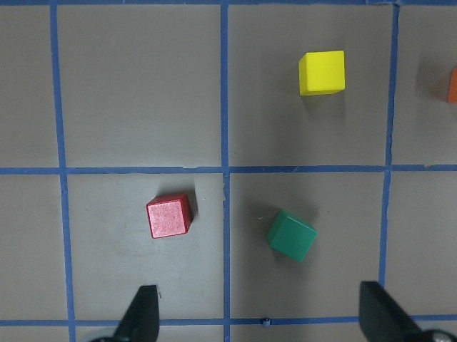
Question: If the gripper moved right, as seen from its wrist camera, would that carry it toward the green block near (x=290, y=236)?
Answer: yes

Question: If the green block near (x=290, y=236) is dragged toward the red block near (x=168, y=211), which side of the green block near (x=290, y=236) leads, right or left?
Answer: left

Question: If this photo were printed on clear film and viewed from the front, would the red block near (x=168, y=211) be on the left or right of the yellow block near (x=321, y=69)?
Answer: left

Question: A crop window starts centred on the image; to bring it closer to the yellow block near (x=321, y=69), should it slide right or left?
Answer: right

